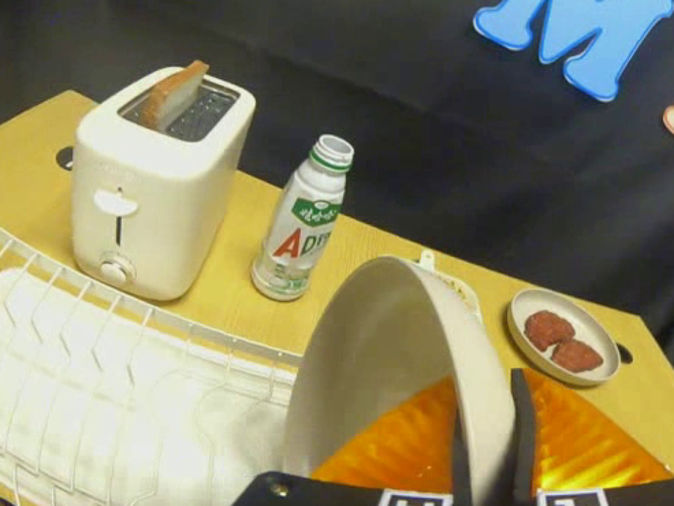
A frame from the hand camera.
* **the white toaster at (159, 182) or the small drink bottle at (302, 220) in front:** white toaster
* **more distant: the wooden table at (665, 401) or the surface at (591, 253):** surface at (591, 253)
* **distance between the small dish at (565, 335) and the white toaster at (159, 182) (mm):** 558
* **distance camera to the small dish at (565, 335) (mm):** 573
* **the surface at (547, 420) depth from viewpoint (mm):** 100
